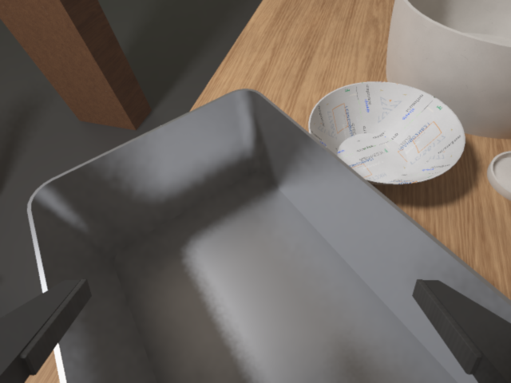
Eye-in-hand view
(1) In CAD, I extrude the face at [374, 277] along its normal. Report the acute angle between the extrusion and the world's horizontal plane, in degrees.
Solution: 0 deg
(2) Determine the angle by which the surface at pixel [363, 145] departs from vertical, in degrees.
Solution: 90 deg
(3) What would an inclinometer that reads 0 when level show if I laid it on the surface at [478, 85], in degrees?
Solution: 85 deg
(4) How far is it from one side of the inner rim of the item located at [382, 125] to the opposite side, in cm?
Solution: 12.3 centimetres
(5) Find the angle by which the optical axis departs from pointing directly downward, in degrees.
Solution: 36 deg
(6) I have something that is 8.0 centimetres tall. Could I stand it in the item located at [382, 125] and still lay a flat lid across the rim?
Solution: no
